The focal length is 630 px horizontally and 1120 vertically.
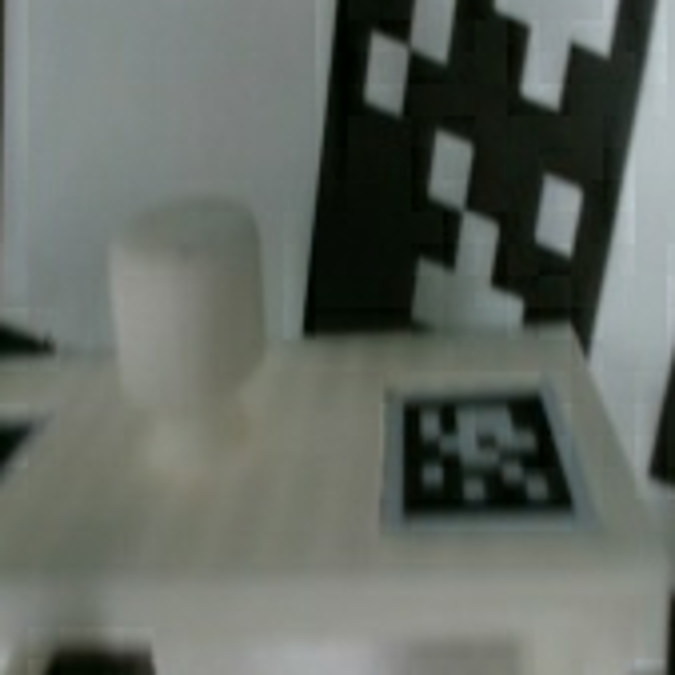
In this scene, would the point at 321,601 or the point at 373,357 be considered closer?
the point at 321,601

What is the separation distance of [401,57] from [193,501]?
0.164 ft

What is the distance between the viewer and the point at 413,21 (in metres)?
0.099

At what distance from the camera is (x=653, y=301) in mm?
101

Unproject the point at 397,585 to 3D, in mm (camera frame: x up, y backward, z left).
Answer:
(-15, -66, -6)

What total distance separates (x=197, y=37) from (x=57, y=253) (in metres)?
0.033

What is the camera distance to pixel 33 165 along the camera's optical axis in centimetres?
11.0

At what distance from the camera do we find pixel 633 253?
0.101m

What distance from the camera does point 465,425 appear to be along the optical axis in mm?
86

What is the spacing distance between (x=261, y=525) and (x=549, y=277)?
0.181 ft

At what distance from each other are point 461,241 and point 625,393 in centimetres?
3.2

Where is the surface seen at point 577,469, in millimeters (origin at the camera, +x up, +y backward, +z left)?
(-9, -77, -30)

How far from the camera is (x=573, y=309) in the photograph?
0.339ft

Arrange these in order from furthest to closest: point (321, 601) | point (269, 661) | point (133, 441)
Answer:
point (269, 661)
point (133, 441)
point (321, 601)

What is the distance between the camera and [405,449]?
3.29 inches

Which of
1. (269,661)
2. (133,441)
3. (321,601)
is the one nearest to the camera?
(321,601)

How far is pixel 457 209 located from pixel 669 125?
34mm

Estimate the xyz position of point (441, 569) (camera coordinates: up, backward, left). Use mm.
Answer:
(-14, -67, -11)

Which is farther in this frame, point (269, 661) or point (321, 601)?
point (269, 661)

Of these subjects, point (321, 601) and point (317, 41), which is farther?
point (317, 41)

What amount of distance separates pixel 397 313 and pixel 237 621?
0.048 meters

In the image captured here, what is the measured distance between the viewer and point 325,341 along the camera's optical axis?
0.108 meters

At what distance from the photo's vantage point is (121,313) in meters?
0.079
